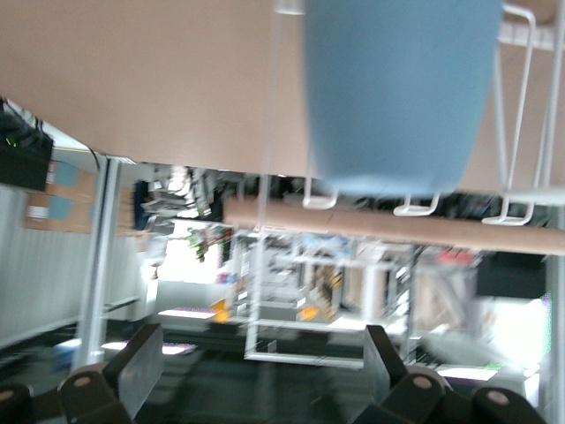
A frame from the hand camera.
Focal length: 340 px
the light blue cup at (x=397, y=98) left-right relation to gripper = right
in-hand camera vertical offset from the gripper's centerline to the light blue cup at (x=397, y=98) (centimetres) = up by 11.1
